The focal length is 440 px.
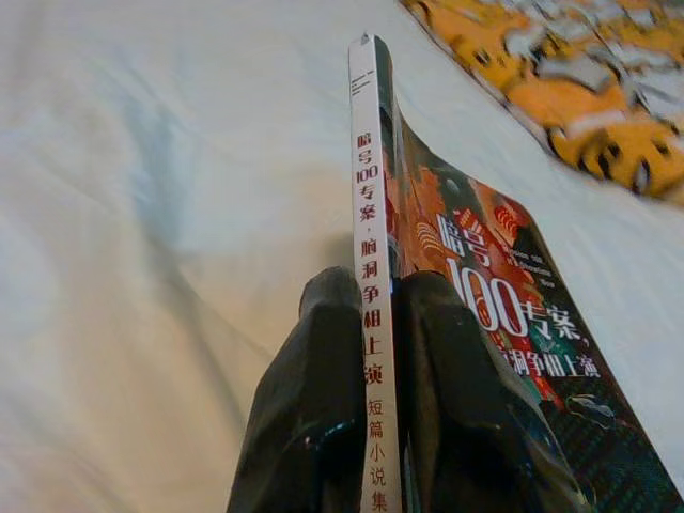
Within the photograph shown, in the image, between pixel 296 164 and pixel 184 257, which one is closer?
pixel 184 257

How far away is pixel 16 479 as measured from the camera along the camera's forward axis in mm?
124

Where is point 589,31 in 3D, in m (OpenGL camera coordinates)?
(0.342, 0.317, -0.608)

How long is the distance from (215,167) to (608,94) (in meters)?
0.380

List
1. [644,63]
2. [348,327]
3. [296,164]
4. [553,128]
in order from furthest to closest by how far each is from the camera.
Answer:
[644,63], [553,128], [296,164], [348,327]

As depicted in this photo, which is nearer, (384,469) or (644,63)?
(384,469)

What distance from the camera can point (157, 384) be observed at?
0.151m

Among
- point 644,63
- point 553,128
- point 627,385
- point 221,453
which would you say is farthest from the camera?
point 644,63

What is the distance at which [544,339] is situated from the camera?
0.170m

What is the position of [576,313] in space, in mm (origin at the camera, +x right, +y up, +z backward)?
(104, -26, -196)

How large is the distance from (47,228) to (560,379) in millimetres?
218

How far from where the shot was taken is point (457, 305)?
0.250 ft

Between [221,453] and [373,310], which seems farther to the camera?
[221,453]

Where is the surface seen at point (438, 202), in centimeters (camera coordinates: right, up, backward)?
(3.8, 2.2, -18.0)

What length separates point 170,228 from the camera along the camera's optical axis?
0.677 ft

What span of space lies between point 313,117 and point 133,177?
0.137 meters

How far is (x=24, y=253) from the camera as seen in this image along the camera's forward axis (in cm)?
17.7

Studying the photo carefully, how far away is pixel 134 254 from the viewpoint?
0.189 metres

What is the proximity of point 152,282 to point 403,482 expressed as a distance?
0.471 ft

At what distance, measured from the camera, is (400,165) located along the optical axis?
116mm

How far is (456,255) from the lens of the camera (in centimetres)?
16.8

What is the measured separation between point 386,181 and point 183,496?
0.110 metres

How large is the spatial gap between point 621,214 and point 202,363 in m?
0.300
